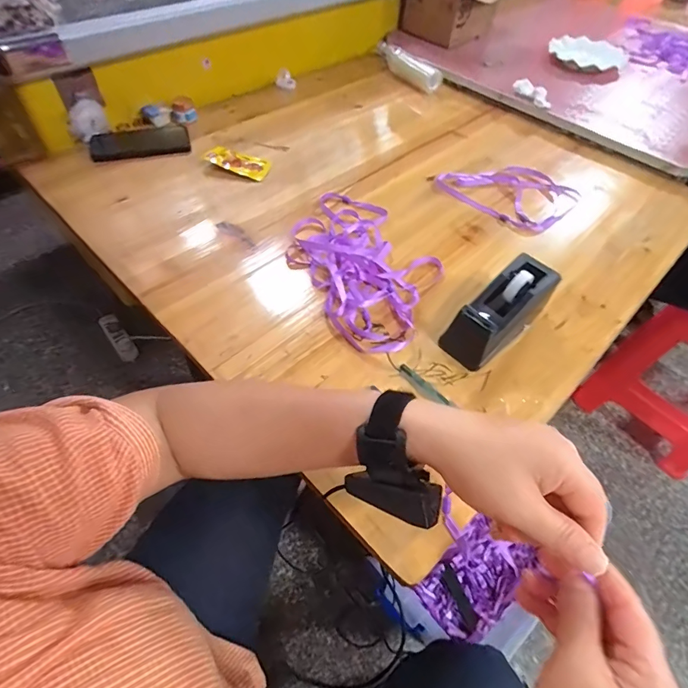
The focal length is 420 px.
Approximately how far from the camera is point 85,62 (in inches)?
29.13

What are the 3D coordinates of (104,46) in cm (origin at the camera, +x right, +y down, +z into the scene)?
(-41.2, -51.2, 72.9)

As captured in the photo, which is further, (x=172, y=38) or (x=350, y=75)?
(x=350, y=75)

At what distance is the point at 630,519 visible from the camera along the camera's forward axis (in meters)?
1.135

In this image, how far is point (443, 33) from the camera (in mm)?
1012

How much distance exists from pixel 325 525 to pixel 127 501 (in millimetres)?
845

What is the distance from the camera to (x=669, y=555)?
107.9 centimetres

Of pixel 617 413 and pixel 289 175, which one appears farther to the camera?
pixel 617 413

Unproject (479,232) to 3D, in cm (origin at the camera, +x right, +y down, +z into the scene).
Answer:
(21.2, -17.4, 66.1)

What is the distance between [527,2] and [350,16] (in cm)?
59.9

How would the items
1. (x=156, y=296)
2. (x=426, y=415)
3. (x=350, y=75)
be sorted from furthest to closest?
(x=350, y=75), (x=156, y=296), (x=426, y=415)

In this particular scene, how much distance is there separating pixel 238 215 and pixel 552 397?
51.4cm

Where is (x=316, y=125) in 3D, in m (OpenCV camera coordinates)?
(-0.056, -0.443, 0.859)

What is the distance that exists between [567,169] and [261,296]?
630 mm

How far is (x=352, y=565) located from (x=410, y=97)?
1076 mm

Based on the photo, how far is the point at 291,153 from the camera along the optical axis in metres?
0.777

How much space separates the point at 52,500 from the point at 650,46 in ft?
5.138

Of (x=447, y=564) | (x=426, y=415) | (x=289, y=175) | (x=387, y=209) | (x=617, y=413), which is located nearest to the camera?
(x=426, y=415)

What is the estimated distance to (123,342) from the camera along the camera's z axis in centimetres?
138.6

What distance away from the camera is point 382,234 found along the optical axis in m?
0.633

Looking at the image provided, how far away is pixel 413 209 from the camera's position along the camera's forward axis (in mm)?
680

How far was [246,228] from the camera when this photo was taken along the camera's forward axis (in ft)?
2.099
